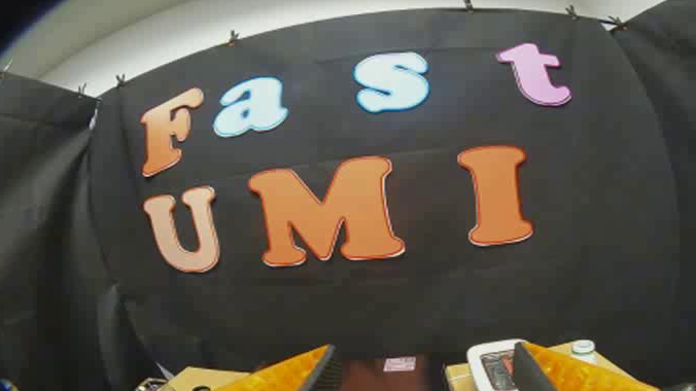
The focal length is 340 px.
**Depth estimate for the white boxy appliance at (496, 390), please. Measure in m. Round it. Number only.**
0.37

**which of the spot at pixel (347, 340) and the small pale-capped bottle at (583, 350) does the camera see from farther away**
spot at pixel (347, 340)

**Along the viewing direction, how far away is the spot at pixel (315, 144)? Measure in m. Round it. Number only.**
0.82

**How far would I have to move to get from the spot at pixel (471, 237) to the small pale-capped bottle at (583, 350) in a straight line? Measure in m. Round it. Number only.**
0.42

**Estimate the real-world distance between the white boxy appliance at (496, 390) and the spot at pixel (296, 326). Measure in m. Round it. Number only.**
0.58

